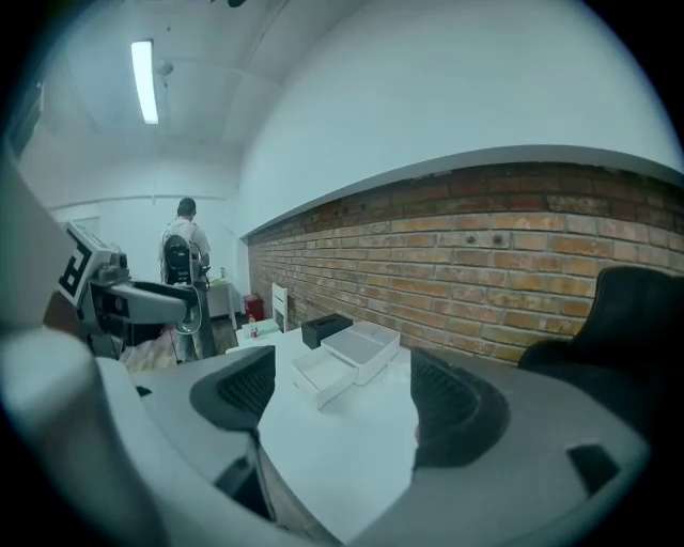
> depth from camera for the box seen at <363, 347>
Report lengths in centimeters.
51.7cm
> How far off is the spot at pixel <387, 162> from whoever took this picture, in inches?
18.2in
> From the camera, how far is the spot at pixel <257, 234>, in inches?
80.1in
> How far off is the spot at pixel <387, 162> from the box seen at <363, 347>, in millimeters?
625mm
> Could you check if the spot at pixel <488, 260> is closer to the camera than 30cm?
no
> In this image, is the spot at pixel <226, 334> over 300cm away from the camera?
no
